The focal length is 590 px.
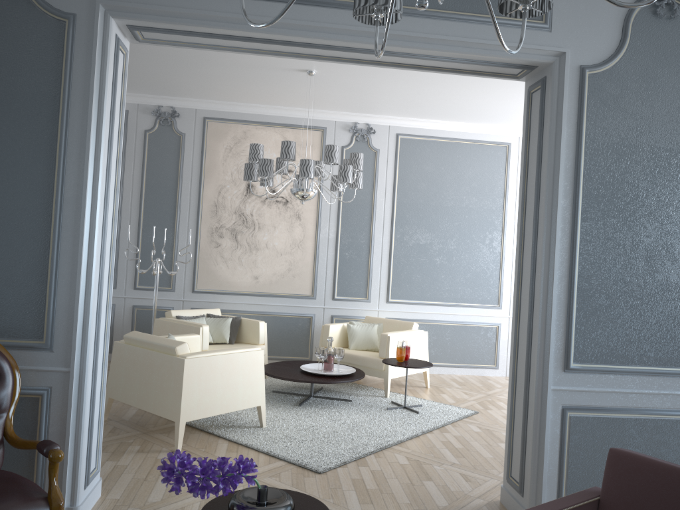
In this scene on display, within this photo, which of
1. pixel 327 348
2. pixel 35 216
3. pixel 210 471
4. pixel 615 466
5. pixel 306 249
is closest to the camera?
pixel 210 471

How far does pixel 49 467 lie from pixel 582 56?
9.34 ft

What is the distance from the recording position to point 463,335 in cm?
645

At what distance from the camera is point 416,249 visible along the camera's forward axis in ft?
21.0

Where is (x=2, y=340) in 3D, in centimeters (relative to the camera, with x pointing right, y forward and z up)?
(-142, 247, -40)

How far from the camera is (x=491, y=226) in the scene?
21.3 feet

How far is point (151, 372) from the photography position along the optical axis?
3.72 meters

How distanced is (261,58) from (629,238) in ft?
10.1

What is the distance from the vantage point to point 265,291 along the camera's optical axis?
20.4 feet

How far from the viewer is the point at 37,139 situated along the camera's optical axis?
2503mm

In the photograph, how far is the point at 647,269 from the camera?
9.20ft

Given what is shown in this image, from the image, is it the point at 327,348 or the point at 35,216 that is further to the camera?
the point at 327,348

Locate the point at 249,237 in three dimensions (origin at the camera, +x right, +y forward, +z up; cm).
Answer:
(-95, 620, 8)

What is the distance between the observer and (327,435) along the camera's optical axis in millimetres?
3938

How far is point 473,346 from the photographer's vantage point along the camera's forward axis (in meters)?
6.45

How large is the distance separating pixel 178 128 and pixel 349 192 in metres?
1.91

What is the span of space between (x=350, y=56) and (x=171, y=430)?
8.66 feet

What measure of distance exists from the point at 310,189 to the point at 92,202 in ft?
7.98

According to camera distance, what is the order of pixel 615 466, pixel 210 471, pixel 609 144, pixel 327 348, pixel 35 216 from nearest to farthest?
pixel 210 471 → pixel 615 466 → pixel 35 216 → pixel 609 144 → pixel 327 348

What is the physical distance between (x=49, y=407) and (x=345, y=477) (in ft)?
5.20

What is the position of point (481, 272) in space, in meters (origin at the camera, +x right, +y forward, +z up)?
(1.55, 6.48, -0.31)

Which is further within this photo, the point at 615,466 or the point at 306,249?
the point at 306,249

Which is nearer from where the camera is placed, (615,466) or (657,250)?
(615,466)
